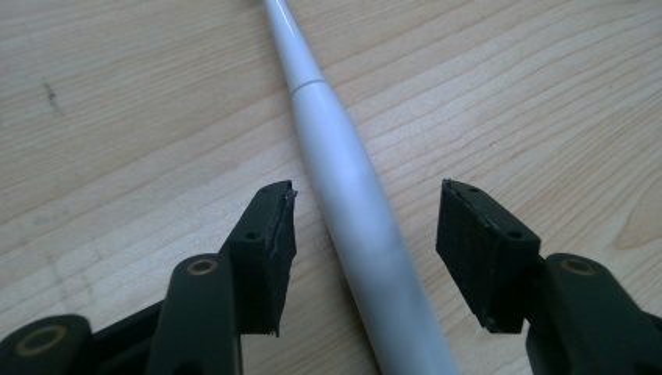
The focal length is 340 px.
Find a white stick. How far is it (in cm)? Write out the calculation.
Position in the image: (405, 335)
Edge pixels: (321, 202), (378, 180)
Size in pixels = sqrt((378 - 321)**2 + (202 - 180)**2) = 61 px
Real size ~ 2.2 cm
Depth = focal length * real size / size in pixels = 340 * 2.2 / 61 = 12.3 cm
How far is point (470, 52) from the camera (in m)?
0.16
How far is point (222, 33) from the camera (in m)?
0.15
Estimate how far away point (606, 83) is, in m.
0.17
